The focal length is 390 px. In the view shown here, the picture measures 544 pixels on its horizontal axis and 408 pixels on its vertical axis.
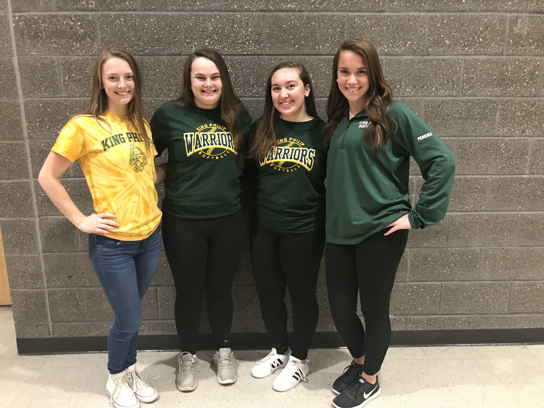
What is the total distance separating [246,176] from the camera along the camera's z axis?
2035 millimetres

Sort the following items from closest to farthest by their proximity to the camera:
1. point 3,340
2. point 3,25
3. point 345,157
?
1. point 345,157
2. point 3,25
3. point 3,340

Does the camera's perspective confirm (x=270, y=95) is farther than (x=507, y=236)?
No

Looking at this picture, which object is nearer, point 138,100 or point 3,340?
point 138,100

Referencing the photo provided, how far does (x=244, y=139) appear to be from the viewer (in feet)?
6.39

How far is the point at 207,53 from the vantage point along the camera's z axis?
1801 mm

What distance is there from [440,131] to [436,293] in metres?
0.95

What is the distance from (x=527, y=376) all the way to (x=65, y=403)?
2386 millimetres

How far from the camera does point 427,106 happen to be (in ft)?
7.10

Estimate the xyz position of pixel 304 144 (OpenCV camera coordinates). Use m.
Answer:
(0.15, -0.28, 1.84)

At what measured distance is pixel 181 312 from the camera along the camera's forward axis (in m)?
2.01

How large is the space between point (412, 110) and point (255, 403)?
1.58 meters

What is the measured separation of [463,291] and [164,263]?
1.78 meters

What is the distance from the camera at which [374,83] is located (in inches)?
65.3

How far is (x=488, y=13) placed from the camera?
2.08 meters

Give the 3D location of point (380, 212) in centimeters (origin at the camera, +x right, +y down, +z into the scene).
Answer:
(47, 4, 169)

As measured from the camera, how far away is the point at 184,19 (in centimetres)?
204

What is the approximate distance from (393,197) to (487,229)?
95 centimetres

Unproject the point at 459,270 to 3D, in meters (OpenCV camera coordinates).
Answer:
(1.11, 0.40, 2.33)

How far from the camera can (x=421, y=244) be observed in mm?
2295

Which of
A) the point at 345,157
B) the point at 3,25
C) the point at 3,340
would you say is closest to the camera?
the point at 345,157

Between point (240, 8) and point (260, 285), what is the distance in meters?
1.44
